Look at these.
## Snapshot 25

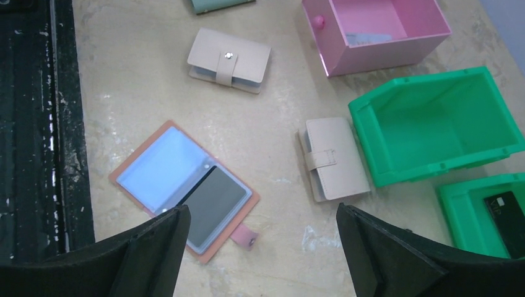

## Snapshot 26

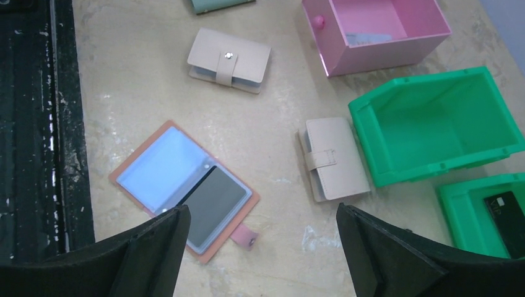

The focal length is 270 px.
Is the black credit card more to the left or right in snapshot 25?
Right.
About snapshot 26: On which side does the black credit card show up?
Right.
